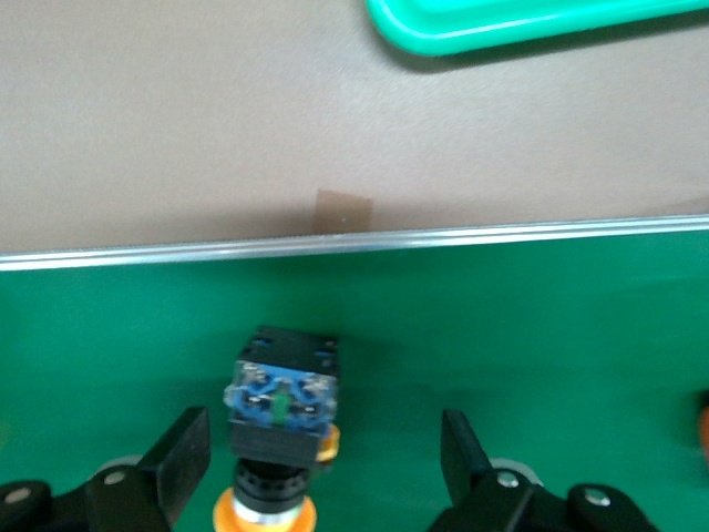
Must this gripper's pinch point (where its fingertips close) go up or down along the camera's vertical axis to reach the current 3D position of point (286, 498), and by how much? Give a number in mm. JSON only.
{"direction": "down", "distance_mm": 20}

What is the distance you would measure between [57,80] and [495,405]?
25.8 cm

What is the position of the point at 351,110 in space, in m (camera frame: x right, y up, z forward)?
(-0.003, 0.077, 0.210)

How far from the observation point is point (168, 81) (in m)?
0.21

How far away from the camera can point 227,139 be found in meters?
0.22

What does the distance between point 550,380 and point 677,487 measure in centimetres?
7.3

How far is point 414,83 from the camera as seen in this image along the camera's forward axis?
0.672ft

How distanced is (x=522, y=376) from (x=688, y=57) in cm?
16.7

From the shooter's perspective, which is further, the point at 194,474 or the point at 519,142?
the point at 519,142

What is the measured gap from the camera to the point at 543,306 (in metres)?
0.16

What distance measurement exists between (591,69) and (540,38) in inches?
1.54

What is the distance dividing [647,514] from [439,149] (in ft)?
0.60

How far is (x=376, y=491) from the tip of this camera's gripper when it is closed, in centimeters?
4.4

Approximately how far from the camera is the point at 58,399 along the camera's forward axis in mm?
178

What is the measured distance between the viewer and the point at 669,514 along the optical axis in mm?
177

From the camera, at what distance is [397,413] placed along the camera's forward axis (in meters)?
0.17

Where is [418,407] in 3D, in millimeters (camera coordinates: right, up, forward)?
(24, -56, 171)

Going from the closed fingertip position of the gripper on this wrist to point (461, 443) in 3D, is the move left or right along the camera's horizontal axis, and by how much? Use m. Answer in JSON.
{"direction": "right", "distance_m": 0.041}

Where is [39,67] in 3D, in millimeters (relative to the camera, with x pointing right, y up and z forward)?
(-159, 101, 213)

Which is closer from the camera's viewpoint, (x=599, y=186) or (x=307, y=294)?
(x=307, y=294)

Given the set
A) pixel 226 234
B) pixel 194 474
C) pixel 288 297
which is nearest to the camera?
pixel 194 474

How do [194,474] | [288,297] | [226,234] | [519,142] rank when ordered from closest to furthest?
[194,474]
[288,297]
[519,142]
[226,234]

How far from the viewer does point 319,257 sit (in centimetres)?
15.7

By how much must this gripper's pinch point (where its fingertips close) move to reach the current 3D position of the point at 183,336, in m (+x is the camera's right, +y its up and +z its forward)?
(-0.058, 0.033, 0.004)

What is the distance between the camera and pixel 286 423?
0.14m

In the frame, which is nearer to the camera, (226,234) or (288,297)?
(288,297)

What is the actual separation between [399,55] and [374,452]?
17.9 centimetres
